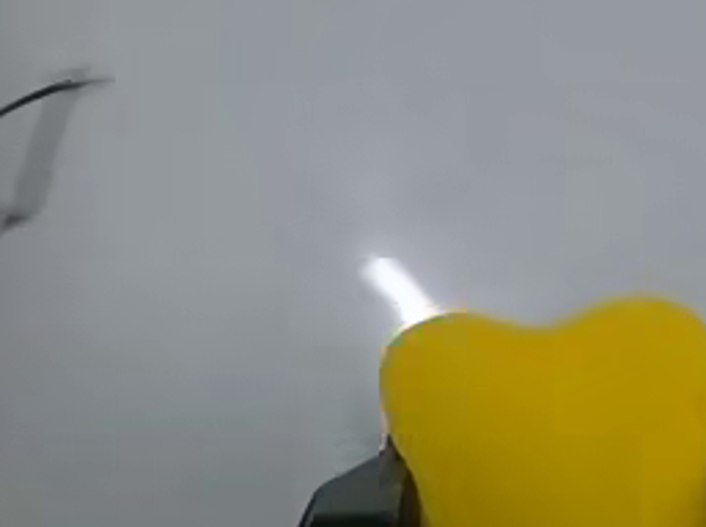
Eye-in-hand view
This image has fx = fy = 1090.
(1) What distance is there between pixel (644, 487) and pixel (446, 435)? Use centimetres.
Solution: 1.7 centimeters
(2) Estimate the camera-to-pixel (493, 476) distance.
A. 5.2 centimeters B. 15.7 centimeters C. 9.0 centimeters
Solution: C
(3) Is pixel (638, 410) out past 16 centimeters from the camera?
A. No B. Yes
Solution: A
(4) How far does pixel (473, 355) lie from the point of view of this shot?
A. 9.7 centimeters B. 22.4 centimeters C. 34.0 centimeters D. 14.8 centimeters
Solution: A
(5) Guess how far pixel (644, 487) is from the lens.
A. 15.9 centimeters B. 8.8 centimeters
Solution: B
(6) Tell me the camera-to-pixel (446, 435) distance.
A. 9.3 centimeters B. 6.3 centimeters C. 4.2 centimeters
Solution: A
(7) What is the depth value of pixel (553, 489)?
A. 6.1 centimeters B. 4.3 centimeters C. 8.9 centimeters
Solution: C
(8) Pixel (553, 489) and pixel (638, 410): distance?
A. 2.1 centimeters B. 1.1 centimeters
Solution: B
